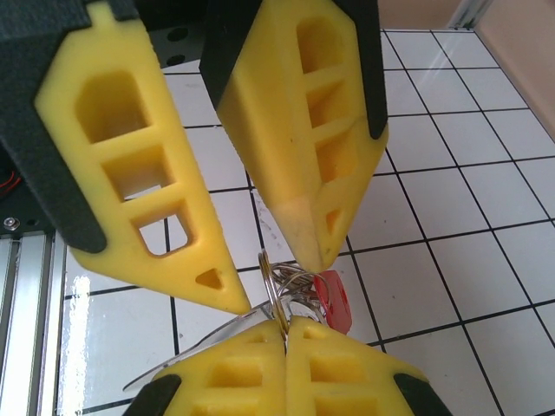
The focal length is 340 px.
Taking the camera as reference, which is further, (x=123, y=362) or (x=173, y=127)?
(x=123, y=362)

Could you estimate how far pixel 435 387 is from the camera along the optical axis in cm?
33.7

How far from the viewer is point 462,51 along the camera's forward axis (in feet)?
2.054

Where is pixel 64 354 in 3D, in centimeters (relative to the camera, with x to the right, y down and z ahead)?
(-18.8, 12.7, 30.0)

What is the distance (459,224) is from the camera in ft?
1.432

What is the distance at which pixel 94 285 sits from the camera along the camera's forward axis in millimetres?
331

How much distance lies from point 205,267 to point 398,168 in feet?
1.441

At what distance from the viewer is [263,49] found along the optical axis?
0.072 metres

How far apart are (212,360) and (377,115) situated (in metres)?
0.066

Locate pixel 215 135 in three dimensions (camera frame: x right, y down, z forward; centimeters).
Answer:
(-8.0, -9.8, 44.1)

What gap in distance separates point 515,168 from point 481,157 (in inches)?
2.11

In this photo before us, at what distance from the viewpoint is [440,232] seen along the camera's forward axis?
426mm

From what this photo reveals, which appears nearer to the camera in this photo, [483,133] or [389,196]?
[389,196]

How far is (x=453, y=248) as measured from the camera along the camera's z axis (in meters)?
0.418

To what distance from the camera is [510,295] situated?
0.400 meters

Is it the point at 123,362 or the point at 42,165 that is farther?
the point at 123,362

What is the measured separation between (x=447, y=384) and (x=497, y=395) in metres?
0.053

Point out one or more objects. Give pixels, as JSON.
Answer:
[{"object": "keyring", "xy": [270, 282]}]
